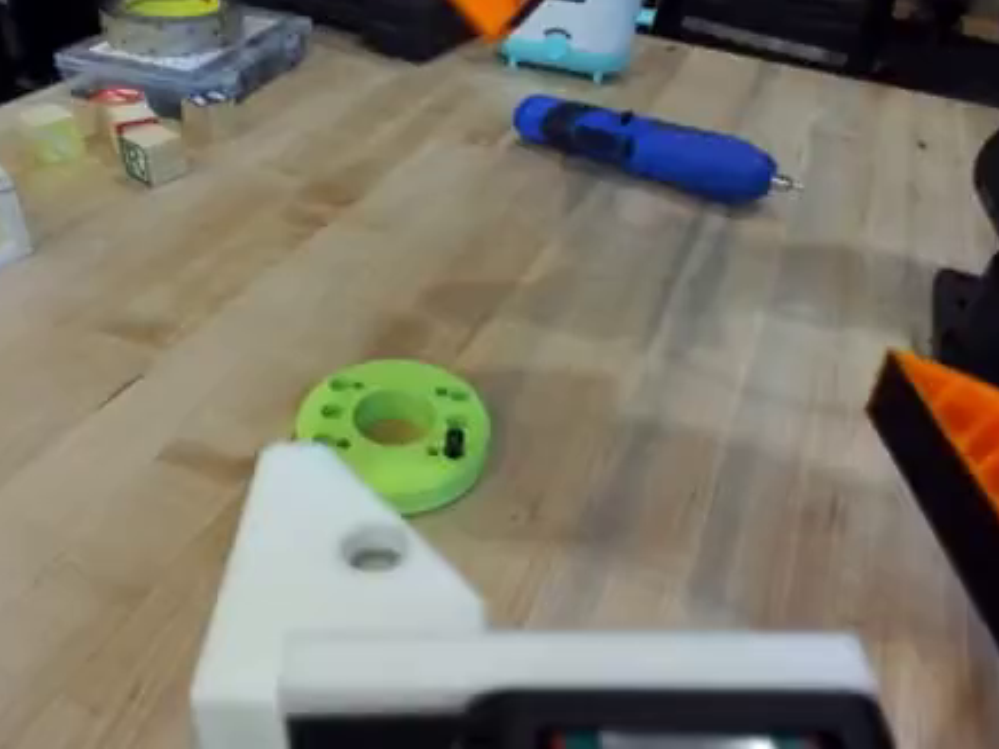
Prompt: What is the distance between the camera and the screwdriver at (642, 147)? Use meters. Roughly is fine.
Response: The camera is 0.62 m from the screwdriver at (642, 147).

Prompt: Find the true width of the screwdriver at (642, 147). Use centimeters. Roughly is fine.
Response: 4 cm wide.

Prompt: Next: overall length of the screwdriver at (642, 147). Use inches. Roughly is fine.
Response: It's 9 in long.

